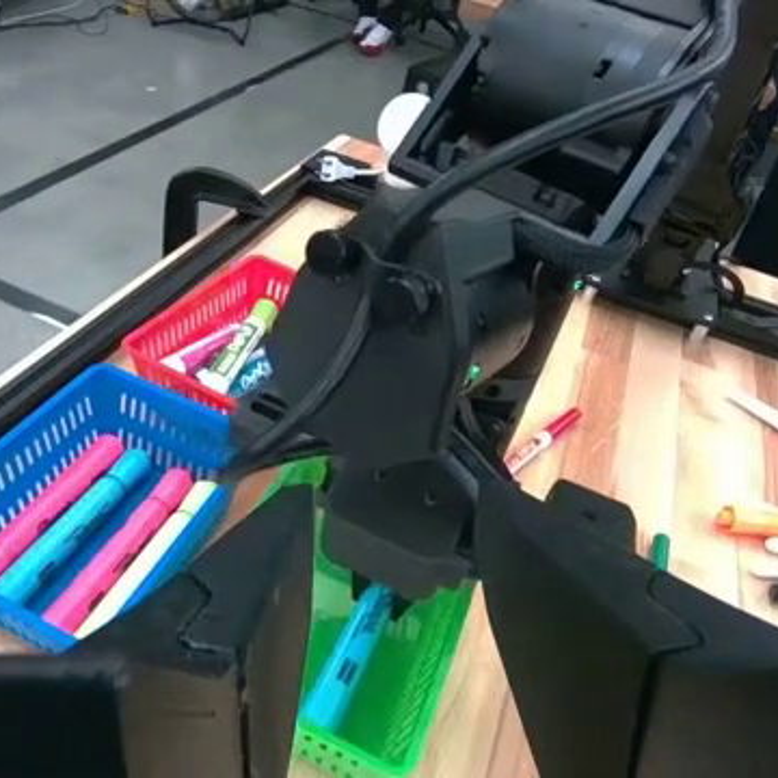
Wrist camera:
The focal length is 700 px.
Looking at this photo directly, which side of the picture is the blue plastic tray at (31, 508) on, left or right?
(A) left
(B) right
A
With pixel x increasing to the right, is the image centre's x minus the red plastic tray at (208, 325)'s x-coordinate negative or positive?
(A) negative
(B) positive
B
